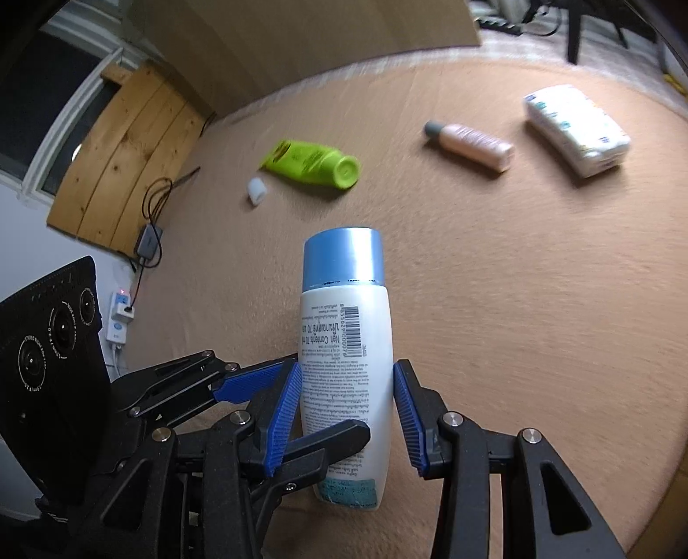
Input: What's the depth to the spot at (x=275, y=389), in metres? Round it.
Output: 0.09
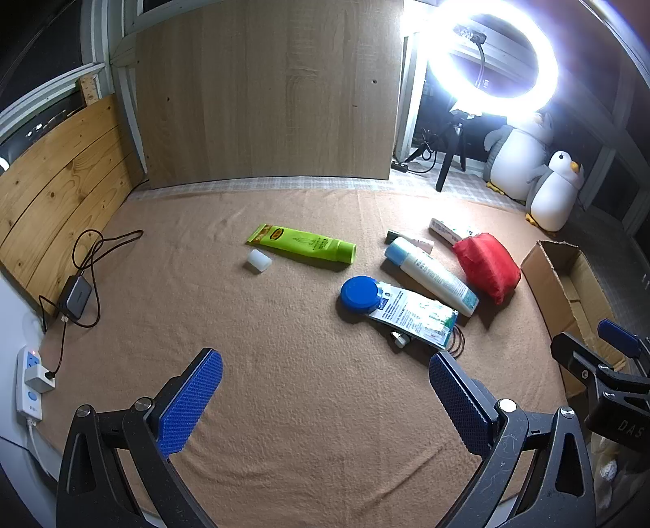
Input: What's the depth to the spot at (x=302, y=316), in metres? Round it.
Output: 0.29
